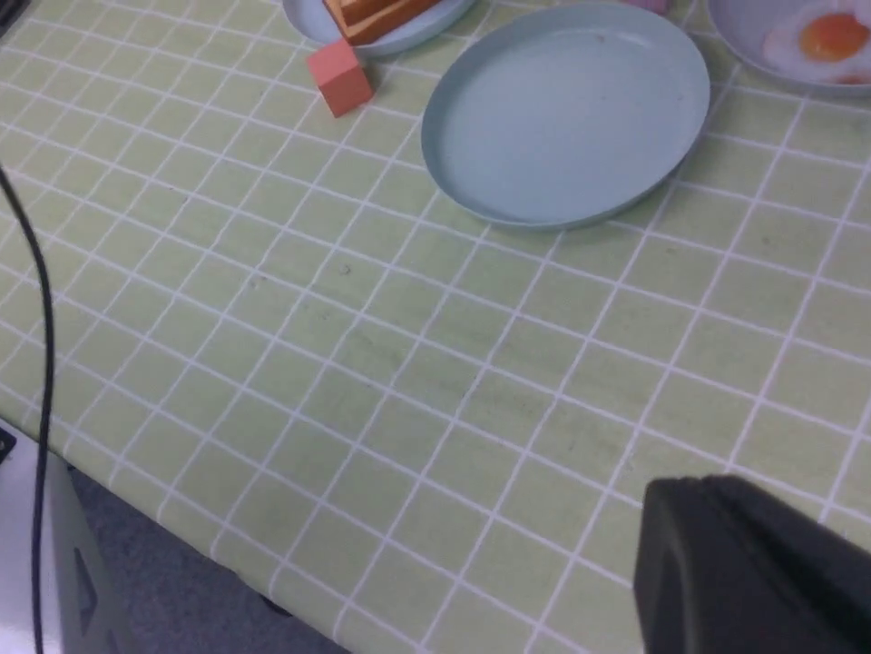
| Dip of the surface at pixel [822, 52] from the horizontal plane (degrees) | 3 deg |
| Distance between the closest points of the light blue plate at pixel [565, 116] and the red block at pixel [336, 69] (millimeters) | 58 mm |
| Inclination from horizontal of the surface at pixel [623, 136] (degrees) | 1 deg |
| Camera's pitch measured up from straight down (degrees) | 33 deg |
